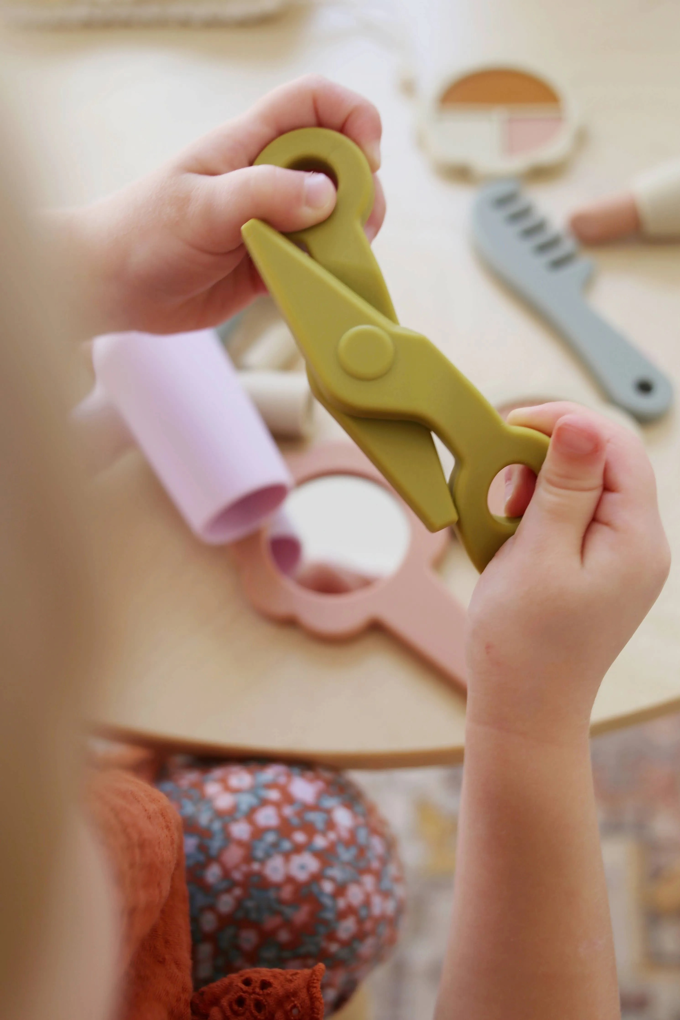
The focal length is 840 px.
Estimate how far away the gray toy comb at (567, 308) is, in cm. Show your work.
Edge pixels: (476, 197), (671, 407)
Real size ≈ 16.6 cm
Apparent size = sqrt((671 - 476)^2 + (407 - 197)^2) = 287 px
Distance = focal length * real size / apparent size = 840 * 16.6 / 287 = 48.6 cm
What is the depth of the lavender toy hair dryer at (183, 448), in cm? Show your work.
Edge pixels: (133, 331), (245, 537)
Real size ≈ 11.9 cm
Apparent size = sqrt((245 - 133)^2 + (537 - 331)^2) = 234 px
Distance = focal length * real size / apparent size = 840 * 11.9 / 234 = 42.7 cm
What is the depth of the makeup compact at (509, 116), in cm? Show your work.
Edge pixels: (420, 124), (577, 125)
Real size ≈ 10.4 cm
Apparent size = sqrt((577 - 420)^2 + (125 - 124)^2) = 157 px
Distance = focal length * real size / apparent size = 840 * 10.4 / 157 = 55.6 cm
